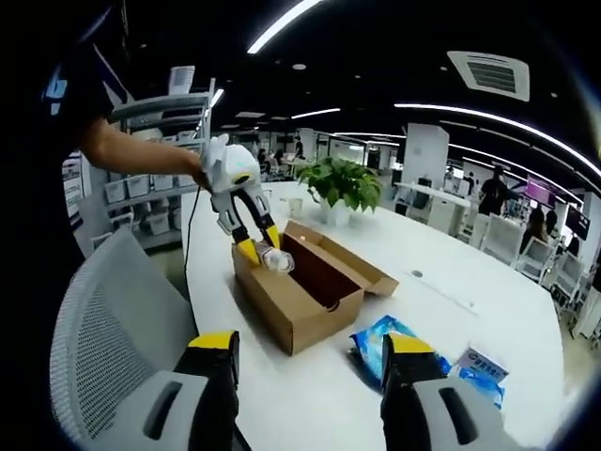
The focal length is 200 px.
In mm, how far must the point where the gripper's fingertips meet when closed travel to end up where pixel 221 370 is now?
80

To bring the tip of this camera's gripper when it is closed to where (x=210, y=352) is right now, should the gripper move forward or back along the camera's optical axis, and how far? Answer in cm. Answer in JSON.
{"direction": "back", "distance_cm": 5.4}

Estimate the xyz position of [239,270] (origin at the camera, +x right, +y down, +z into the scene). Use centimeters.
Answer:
(-16.0, 6.6, 43.5)

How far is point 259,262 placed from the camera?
12.02 inches

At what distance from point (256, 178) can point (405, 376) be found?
29.4 cm

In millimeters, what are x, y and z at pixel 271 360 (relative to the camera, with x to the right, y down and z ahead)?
(-63, 198, 285)

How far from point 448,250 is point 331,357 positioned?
29.45 inches

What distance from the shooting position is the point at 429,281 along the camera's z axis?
0.519 m

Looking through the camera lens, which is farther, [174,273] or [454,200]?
[454,200]

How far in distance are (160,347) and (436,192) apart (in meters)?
3.913

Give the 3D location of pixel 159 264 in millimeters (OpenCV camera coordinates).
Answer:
(-1765, 273, 1838)

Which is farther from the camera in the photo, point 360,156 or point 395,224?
point 360,156

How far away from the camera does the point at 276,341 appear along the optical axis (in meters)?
0.323

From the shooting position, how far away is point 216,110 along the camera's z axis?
14.643ft

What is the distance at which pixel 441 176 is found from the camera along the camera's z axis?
4455mm

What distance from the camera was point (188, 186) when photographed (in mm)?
1951

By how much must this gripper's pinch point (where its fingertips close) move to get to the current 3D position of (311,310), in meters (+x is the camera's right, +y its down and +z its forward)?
(-0.007, 0.090, 0.273)

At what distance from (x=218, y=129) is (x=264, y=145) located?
170.1 centimetres

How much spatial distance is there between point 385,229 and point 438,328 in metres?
0.609

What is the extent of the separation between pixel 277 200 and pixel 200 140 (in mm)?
1389

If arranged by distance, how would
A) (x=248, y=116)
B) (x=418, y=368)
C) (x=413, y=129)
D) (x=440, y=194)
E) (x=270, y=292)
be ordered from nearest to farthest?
1. (x=418, y=368)
2. (x=270, y=292)
3. (x=440, y=194)
4. (x=413, y=129)
5. (x=248, y=116)

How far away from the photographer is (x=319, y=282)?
0.438 metres

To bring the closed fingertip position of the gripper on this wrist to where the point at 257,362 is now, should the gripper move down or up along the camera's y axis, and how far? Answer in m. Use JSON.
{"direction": "down", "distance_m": 0.144}

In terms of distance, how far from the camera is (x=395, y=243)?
29.69 inches

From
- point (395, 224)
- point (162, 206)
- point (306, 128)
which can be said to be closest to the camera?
point (395, 224)

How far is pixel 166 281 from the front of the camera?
325 mm

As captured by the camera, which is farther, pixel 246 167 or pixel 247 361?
pixel 247 361
